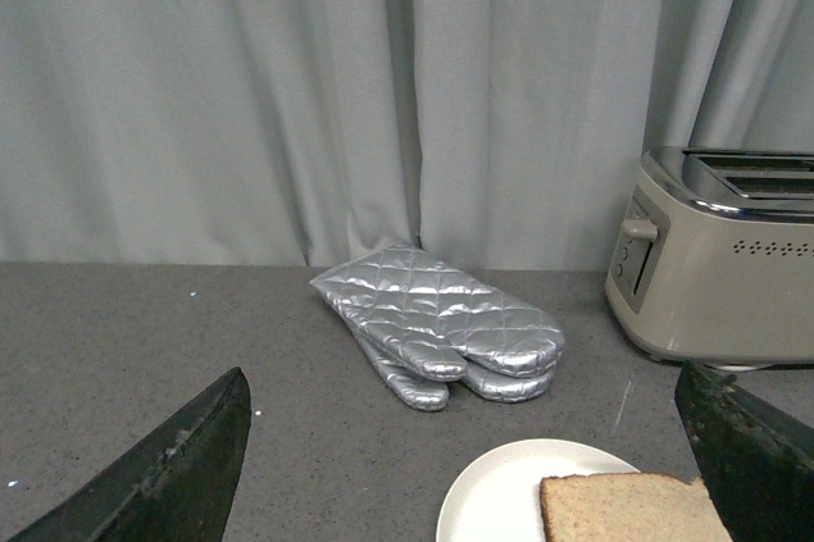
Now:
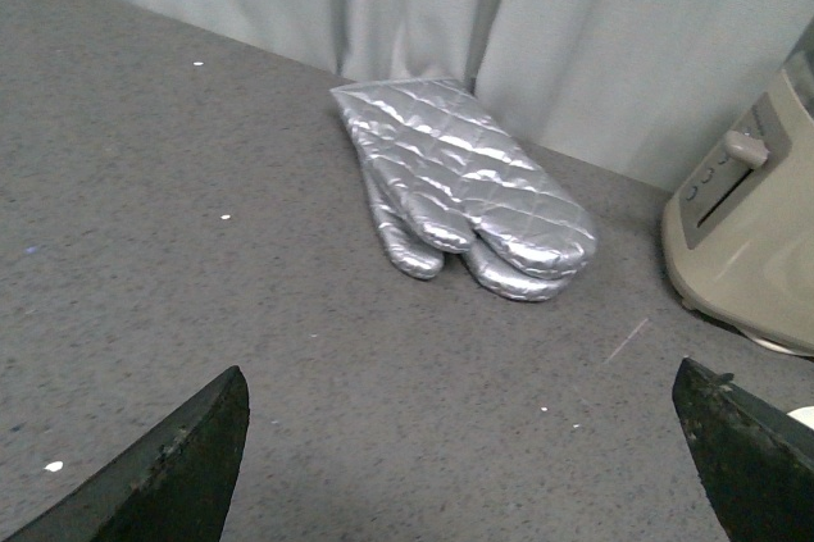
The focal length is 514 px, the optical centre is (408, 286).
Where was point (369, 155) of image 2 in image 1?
[359, 324]
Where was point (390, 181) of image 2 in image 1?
[384, 339]
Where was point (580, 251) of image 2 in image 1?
[552, 345]
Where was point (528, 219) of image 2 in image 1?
[503, 333]
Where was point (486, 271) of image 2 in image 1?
[485, 386]
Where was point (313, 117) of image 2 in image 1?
[300, 306]
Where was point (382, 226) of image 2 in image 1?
[389, 377]
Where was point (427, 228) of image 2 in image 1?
[428, 368]
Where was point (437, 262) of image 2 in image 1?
[444, 392]
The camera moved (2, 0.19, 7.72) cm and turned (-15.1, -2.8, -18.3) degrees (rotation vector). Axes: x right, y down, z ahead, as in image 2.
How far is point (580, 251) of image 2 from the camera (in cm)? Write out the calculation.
In image 1: (552, 345)
Lens distortion: small
Corrected for the turn = (552, 345) rotated by (15.1, 2.8, 18.3) degrees = (574, 258)
Disparity in y = 258 - 251 = 7 px, too small to triangulate
Depth by eye ≈ 39.6 cm
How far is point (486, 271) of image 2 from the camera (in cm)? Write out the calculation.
In image 1: (485, 386)
Lens distortion: small
Corrected for the turn = (485, 386) rotated by (15.1, 2.8, 18.3) degrees = (495, 274)
Disparity in x = 495 - 486 = 9 px, too small to triangulate
Depth by eye ≈ 40.6 cm
